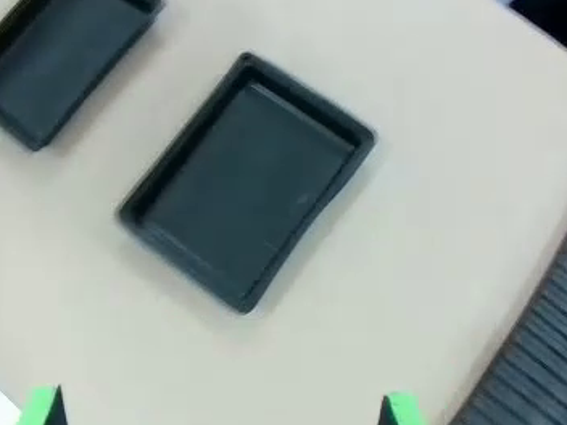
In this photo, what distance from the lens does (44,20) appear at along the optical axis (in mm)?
540

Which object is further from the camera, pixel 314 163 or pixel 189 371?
pixel 314 163

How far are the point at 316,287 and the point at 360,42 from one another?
23.4 cm

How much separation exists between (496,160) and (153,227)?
0.31 meters

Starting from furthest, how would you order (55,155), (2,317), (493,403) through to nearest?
(55,155), (2,317), (493,403)

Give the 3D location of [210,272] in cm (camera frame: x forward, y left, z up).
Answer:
(48.1, 6.1, -5.1)

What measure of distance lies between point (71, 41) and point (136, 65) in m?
0.08

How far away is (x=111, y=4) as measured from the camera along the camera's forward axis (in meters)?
0.54

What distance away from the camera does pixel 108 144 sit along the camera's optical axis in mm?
510

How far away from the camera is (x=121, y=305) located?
1.570ft

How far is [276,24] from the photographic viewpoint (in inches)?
21.08

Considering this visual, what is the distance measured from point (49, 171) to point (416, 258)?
341 millimetres

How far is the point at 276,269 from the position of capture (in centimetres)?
45.3

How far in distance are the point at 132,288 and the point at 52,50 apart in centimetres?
25.7

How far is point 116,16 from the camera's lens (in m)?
0.54

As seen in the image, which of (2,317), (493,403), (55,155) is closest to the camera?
(493,403)

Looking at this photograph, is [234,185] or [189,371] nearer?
[189,371]

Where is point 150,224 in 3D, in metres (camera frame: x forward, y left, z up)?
(0.489, 0.114, -0.010)

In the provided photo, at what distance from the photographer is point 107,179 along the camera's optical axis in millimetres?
503

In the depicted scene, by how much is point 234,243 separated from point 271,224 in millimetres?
36

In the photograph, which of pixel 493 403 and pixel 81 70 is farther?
pixel 81 70

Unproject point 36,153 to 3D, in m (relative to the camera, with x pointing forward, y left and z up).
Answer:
(0.510, 0.233, 0.058)

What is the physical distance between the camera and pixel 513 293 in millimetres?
477
